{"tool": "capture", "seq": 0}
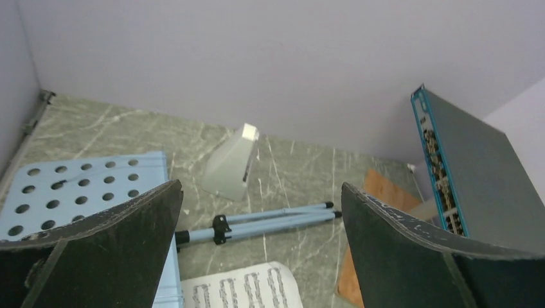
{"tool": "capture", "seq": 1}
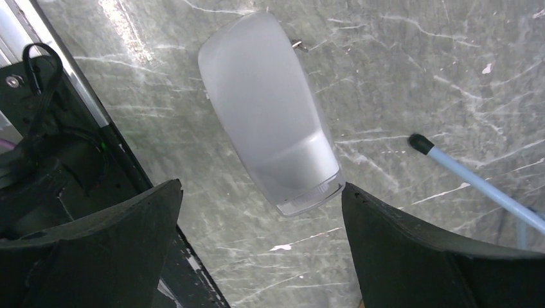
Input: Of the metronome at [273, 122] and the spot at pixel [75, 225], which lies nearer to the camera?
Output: the spot at pixel [75, 225]
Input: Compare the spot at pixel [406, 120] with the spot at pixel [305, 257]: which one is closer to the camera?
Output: the spot at pixel [406, 120]
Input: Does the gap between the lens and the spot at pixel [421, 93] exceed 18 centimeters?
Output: yes
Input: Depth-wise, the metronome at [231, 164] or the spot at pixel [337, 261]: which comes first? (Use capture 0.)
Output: the metronome at [231, 164]
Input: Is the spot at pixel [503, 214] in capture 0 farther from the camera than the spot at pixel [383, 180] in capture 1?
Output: yes
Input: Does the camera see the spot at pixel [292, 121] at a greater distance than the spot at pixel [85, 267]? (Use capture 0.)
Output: yes
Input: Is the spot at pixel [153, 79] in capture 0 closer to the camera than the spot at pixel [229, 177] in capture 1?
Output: no
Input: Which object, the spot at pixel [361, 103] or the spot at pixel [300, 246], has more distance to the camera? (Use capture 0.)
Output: the spot at pixel [361, 103]
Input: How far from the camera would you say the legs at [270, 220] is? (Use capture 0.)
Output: 63 centimeters
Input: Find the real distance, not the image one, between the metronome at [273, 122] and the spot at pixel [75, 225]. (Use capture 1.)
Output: 8 centimeters
